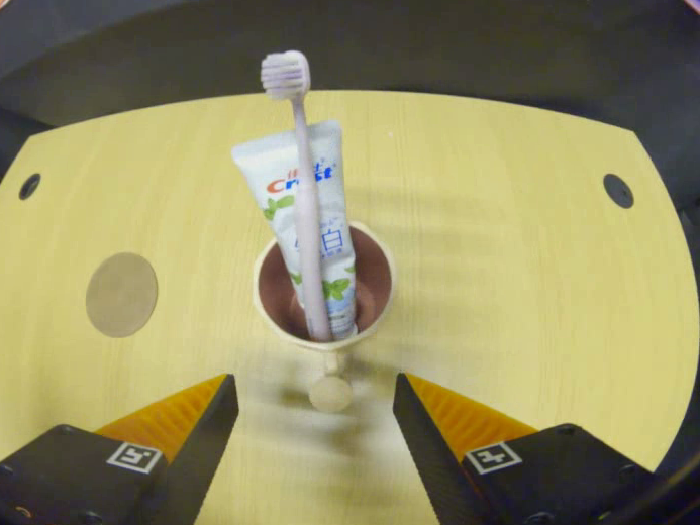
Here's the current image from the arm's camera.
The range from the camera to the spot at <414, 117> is 36.0 cm.
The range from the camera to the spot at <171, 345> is 24.6 cm.
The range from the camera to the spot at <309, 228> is 14.7 cm.
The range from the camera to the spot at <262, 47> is 29.1 cm.
